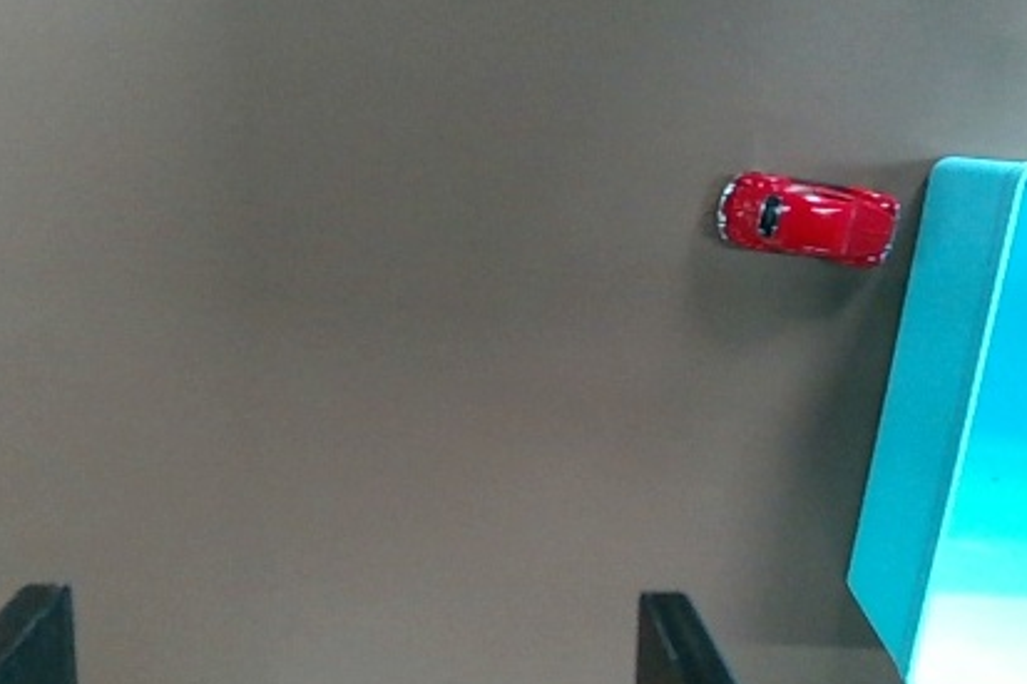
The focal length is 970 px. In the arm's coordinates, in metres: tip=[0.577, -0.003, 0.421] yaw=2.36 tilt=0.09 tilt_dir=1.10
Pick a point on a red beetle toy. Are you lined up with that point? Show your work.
Red beetle toy: at (784, 215)
Going straight down, the gripper lands at: (383, 231)
Gap right in the picture ≈ 0.216 m
Gap up in the picture ≈ 0.011 m
Picture right, in the arm's axes = (cos(yaw), sin(yaw)) = (cos(2.36), sin(2.36)) = (-0.710, 0.704)
Picture up, in the arm's axes = (-sin(yaw), cos(yaw)) = (-0.704, -0.710)
Move = gap right × picture right + gap up × picture up = 0.216 × (-0.710, 0.704) + 0.011 × (-0.704, -0.710) = (-0.161, 0.144) m
Goal = tip + move = (0.577, -0.003) + (-0.161, 0.144) = (0.416, 0.141) m
Distance to move = √((-0.161)² + 0.144²) = 0.216 m
Lined up (within 0.02 m)? 0.216 ≥ 0.02, so no
